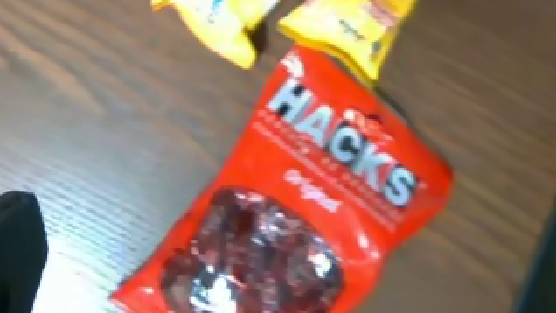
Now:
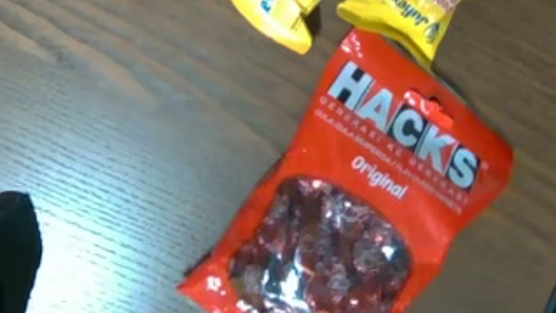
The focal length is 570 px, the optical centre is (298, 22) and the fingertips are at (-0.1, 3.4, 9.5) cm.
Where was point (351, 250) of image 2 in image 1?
[284, 264]
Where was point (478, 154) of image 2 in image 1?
[416, 174]
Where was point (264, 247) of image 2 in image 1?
[197, 258]
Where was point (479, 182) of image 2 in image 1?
[416, 201]
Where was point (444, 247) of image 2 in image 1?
[377, 264]
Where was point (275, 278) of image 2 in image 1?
[205, 290]
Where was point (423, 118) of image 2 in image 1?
[362, 135]
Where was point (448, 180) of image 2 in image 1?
[383, 197]
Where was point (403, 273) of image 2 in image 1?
[334, 289]
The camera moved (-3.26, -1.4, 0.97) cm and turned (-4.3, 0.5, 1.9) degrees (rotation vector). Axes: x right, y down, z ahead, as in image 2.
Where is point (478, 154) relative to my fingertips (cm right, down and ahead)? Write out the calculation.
Same point in image 1: (416, 174)
Lens distortion: small
With the camera's turn undone = (416, 174) rotated by (4.3, -0.5, -1.9) degrees = (413, 125)
Shift in x = 413 − 478 = -65 px
Pixels from centre = 413 − 298 = 115 px
Depth = (focal length × move right − pixels from centre × move ahead) / shift = (570 × (-3.26) − 115 × 0.97) / (-65) = (-1858.2 − 111.55) / (-65) = -1969.75 / (-65) = 30.3 cm
Right of the camera = (x − centre x) × depth / focal length = (478 − 298) × 30.3 / 570 = 9.6 cm
Down from the camera = (y − centre y) × depth / focal length = (154 − 22) × 30.3 / 570 = 7.0 cm
Offset = (right, down, depth) − fingertips = (9.6, 7.0, 30.3) − (-0.1, 3.4, 9.5) = (9.7, 3.6, 20.8) cm
Between the fingers? no
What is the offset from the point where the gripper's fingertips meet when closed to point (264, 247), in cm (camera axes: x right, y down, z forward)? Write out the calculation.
Same point in image 1: (197, 258)
Lens distortion: small
With the camera's turn undone = (197, 258) rotated by (4.3, -0.5, -1.9) degrees = (202, 213)
Shift in x = 202 − 264 = -62 px
Pixels from centre = 202 − 298 = -96 px
Depth = (focal length × move right − pixels from centre × move ahead) / shift = (570 × (-3.26) − (-96) × 0.97) / (-62) = (-1858.2 − (-93.12)) / (-62) = -1765.08 / (-62) = 28.5 cm
Right of the camera = (x − centre x) × depth / focal length = (264 − 298) × 28.5 / 570 = -1.7 cm
Down from the camera = (y − centre y) × depth / focal length = (247 − 22) × 28.5 / 570 = 11.2 cm
Offset = (right, down, depth) − fingertips = (-1.7, 11.2, 28.5) − (-0.1, 3.4, 9.5) = (-1.6, 7.8, 19.0) cm
Between the fingers? no
